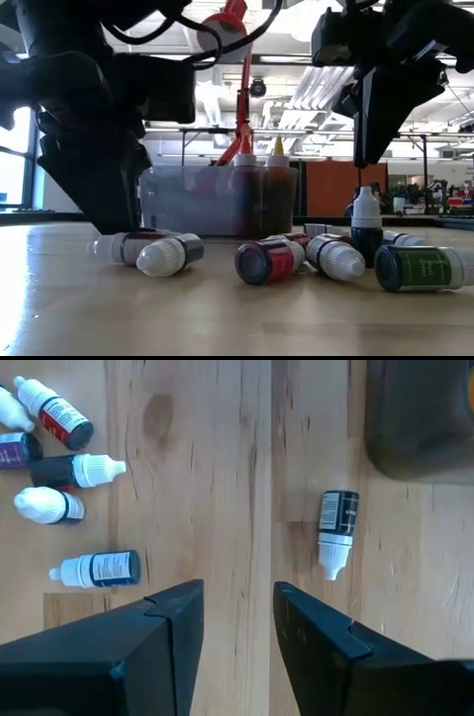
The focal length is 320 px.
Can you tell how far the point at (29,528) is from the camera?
Roughly 176 mm
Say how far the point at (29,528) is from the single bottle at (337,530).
Roughly 173 mm
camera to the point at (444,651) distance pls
Roughly 197 mm
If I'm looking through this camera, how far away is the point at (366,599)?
Roughly 193 mm
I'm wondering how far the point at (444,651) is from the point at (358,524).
Roughly 90 mm
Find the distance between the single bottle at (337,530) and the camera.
Roughly 175 mm
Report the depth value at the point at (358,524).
Roughly 193 mm
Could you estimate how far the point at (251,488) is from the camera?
Roughly 187 mm
